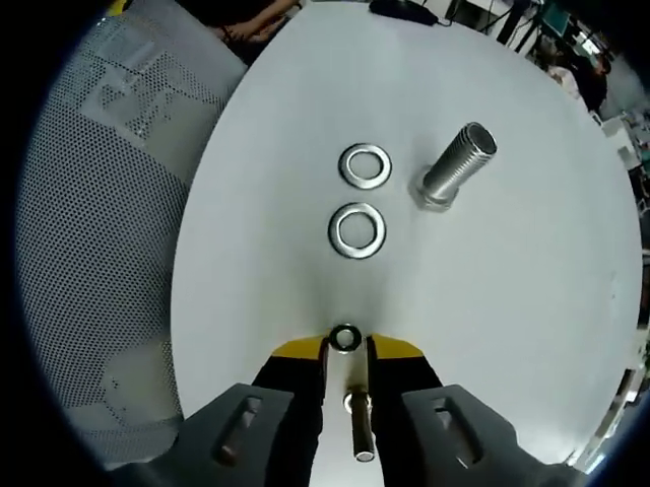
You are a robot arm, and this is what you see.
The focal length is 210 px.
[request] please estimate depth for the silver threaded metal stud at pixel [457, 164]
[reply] 88 millimetres.
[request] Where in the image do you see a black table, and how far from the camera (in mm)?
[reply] No black table in this image.
